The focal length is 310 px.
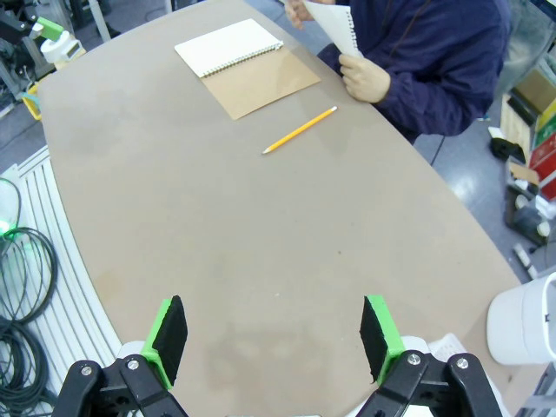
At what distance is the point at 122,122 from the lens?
54.3 centimetres

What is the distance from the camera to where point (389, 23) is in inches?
20.96

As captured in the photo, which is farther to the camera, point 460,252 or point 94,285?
point 460,252

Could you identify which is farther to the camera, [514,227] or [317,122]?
[514,227]

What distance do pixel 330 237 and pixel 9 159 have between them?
209.8cm

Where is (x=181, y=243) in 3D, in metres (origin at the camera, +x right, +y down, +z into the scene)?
(-0.145, 0.040, 0.457)

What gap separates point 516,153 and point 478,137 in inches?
11.85

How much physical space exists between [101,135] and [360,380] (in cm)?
61.2

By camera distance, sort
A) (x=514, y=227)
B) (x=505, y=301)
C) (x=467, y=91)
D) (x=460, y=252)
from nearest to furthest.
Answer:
(x=505, y=301) → (x=460, y=252) → (x=467, y=91) → (x=514, y=227)

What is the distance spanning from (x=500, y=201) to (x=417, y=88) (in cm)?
147.2

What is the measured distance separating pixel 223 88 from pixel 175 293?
0.397 metres

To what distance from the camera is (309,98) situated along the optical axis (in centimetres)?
58.2

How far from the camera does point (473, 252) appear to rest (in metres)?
0.474

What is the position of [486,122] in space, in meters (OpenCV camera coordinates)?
(1.459, -0.662, 1.795)

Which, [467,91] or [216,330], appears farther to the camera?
[467,91]

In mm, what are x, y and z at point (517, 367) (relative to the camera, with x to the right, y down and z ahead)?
(420, 263, 392)

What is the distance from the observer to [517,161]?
5.298 ft

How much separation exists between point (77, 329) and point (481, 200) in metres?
1.909

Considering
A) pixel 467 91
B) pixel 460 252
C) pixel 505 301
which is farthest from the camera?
pixel 467 91

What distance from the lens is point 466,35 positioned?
1.447 ft

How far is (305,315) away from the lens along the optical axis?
16.74 inches

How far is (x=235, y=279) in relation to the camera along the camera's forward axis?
0.441 m

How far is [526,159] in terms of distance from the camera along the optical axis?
165.9 cm
